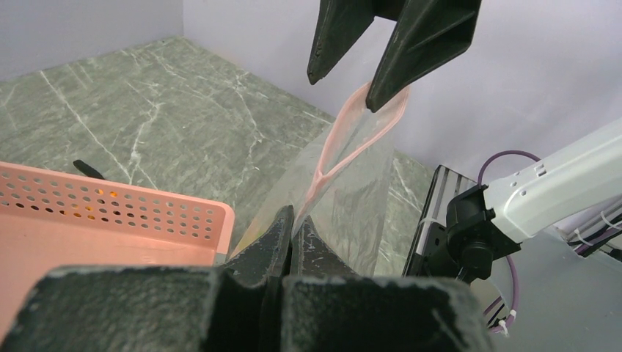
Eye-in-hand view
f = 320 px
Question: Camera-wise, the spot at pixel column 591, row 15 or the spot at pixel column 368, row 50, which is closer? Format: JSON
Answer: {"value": "spot at pixel column 591, row 15"}

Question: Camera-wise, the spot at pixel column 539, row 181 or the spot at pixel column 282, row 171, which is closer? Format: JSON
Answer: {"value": "spot at pixel column 539, row 181"}

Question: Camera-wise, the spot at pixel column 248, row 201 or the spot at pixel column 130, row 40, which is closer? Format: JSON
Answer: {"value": "spot at pixel column 248, row 201"}

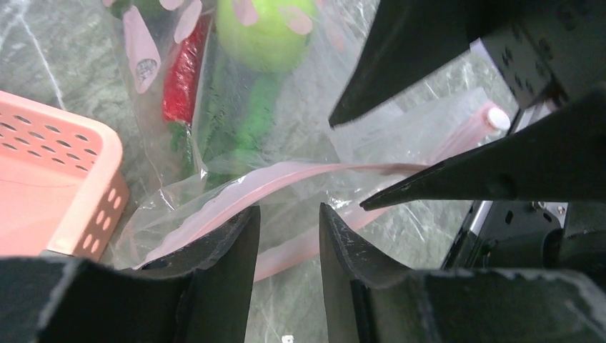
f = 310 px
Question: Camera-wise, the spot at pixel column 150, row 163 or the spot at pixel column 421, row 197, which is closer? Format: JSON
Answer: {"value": "spot at pixel column 421, row 197"}

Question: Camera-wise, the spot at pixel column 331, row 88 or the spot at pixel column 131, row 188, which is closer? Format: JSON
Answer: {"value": "spot at pixel column 131, row 188"}

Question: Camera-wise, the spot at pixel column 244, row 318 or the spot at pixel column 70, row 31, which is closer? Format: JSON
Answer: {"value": "spot at pixel column 244, row 318"}

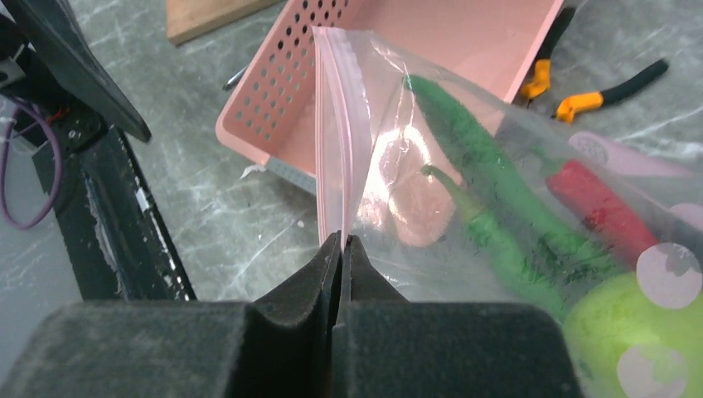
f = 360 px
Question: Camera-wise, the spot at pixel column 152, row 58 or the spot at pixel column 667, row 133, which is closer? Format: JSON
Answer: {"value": "spot at pixel column 667, row 133"}

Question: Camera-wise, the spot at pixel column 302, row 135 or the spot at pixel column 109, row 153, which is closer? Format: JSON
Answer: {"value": "spot at pixel column 302, row 135"}

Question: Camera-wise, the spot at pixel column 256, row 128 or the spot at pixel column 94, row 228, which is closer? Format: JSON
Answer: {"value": "spot at pixel column 256, row 128"}

